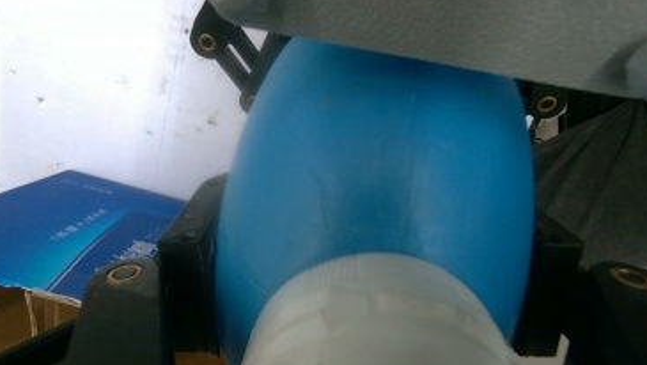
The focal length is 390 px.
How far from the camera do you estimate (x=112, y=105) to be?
1.082 feet

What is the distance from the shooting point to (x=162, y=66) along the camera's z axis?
319 mm

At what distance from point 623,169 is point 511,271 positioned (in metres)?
0.46

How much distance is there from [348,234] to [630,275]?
0.170ft

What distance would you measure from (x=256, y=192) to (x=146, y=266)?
0.03 metres

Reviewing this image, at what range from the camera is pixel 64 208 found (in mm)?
280

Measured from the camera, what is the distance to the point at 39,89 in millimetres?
328

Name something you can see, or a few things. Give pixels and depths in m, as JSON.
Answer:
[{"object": "carton", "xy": [50, 227], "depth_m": 0.252}, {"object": "blue bottle", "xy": [378, 165], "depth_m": 0.064}]

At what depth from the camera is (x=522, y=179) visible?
7.2 cm

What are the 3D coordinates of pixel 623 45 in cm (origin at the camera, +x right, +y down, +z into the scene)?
(3.6, -1.7, 4.7)

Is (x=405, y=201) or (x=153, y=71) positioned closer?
(x=405, y=201)

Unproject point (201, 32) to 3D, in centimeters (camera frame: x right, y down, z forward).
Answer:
(-3.4, -4.2, 10.6)

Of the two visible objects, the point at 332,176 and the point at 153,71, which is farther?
the point at 153,71

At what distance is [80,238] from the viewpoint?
251 millimetres

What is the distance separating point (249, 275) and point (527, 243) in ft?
0.17

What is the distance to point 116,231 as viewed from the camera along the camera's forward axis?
271 millimetres

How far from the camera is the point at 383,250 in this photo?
0.06 m

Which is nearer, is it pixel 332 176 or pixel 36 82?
pixel 332 176
